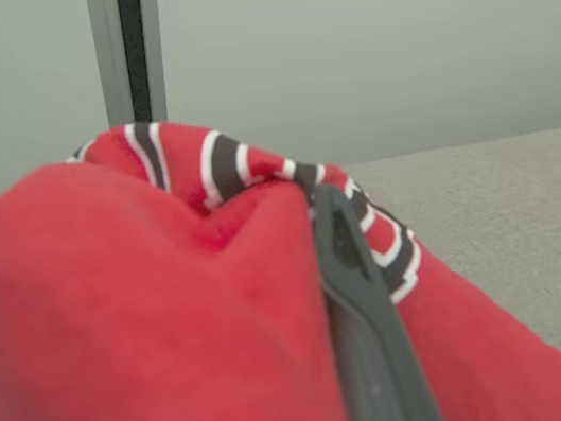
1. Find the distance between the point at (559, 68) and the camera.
About 90.7 cm.
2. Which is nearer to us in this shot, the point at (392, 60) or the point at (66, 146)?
The point at (66, 146).
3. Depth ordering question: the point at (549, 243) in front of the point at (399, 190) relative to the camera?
Yes.
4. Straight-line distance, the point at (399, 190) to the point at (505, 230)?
About 9.9 cm.
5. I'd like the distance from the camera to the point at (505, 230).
About 40.5 cm.
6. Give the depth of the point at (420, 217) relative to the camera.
About 42.1 cm.
